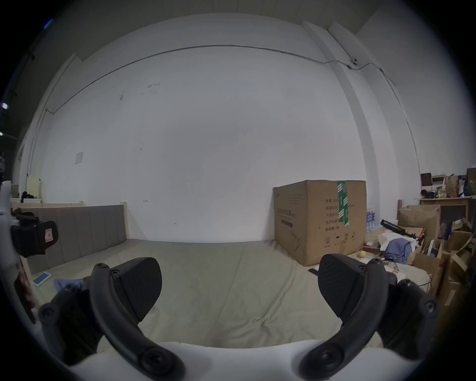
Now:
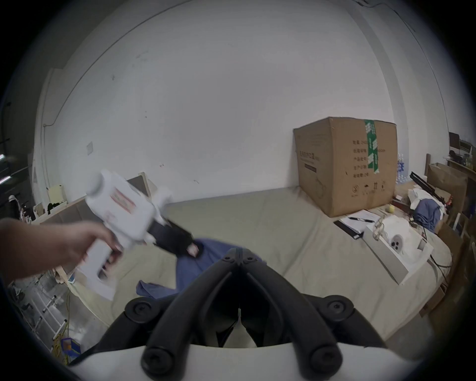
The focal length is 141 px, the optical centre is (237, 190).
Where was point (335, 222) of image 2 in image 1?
[309, 270]
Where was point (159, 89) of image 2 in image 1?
[159, 126]
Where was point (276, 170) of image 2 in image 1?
[254, 224]
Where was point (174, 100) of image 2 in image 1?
[170, 141]
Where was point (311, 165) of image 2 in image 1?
[288, 221]
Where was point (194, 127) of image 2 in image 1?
[184, 172]
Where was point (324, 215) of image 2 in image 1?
[299, 265]
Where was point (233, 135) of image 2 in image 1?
[219, 187]
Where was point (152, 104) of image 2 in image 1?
[149, 138]
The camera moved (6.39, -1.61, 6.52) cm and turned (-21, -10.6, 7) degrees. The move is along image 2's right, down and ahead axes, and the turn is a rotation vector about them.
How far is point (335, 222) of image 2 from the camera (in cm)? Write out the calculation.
Same point in image 1: (309, 270)
Lens distortion: too large to triangulate
Estimated depth ≈ 56.0 cm
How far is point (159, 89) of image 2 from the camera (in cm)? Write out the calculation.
Same point in image 1: (159, 126)
Lens distortion: too large to triangulate
Estimated depth ≈ 101.8 cm
